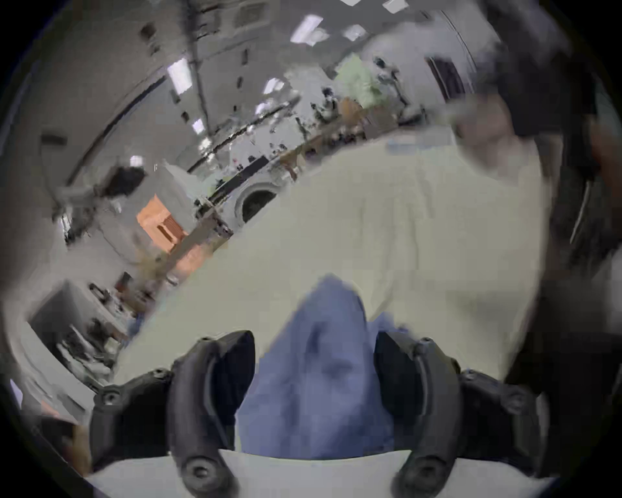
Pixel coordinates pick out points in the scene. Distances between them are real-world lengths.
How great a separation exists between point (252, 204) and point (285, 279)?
4.013ft

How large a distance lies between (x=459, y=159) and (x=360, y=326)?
475 millimetres

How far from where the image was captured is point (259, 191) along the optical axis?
55.59 inches

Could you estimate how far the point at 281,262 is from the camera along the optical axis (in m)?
0.427

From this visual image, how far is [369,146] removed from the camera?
2.747 ft

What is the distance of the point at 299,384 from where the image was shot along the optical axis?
0.584ft

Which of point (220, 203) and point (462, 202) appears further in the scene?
point (220, 203)

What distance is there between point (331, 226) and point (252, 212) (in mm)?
1176

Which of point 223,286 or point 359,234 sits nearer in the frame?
point 359,234

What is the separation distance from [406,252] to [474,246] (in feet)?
0.338

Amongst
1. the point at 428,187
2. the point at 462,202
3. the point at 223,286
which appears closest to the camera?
the point at 462,202

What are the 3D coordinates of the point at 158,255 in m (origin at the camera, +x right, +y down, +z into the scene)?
(-1.416, 0.059, 1.328)

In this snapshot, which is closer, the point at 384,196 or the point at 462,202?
the point at 462,202

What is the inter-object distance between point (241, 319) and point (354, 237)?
0.278 m

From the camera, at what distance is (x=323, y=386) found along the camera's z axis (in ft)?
0.538

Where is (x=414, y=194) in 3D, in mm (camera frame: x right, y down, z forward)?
(219, -117, 341)

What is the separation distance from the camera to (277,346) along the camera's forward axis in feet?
0.786

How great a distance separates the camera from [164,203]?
4573mm

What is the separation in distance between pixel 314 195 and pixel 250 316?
496 millimetres

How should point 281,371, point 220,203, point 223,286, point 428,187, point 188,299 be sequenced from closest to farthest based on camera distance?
point 281,371 < point 428,187 < point 223,286 < point 188,299 < point 220,203

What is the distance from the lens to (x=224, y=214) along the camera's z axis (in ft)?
4.335

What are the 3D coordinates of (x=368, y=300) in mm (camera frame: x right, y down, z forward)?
(75, 67, 231)

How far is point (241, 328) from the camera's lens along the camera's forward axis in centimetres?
31.4
